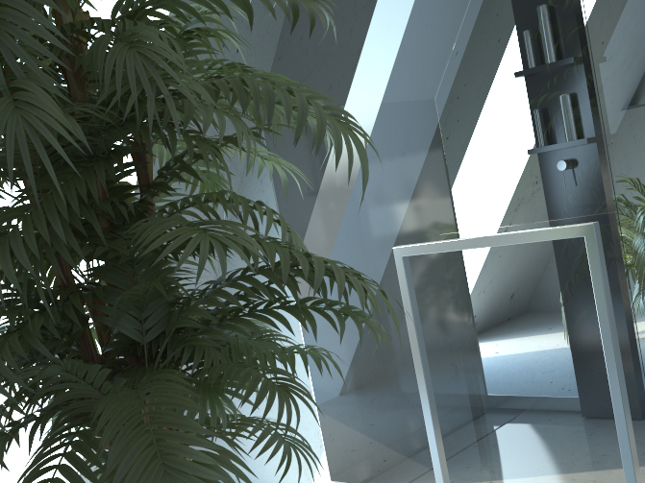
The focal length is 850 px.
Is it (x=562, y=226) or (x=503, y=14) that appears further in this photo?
(x=503, y=14)

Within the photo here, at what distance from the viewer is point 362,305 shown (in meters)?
1.23

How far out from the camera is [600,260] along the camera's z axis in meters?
1.99

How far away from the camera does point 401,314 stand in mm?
2620

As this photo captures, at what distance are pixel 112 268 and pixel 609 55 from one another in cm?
226

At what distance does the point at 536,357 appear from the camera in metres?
2.30

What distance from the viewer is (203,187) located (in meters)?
1.83

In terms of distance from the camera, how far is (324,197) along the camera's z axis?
276 cm

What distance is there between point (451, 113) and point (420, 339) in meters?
0.65

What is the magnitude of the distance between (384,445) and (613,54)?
162 cm

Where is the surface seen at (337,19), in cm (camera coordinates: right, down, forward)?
(5, -67, 260)

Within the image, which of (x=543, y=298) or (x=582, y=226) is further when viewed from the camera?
(x=543, y=298)

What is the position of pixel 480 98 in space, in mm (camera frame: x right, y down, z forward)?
(428, -389, 2293)

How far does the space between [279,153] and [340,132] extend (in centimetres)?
165

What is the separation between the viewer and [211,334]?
1345 millimetres

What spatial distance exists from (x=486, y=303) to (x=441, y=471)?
0.51 m

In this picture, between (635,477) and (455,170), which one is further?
(455,170)

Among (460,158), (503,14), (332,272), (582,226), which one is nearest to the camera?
(332,272)

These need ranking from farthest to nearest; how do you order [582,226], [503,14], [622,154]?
1. [622,154]
2. [503,14]
3. [582,226]

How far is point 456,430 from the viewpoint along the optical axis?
8.35 ft

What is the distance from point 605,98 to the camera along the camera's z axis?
3086 mm

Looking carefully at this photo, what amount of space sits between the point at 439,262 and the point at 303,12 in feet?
2.96

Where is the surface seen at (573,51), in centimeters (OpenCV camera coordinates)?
(62, -47, 208)
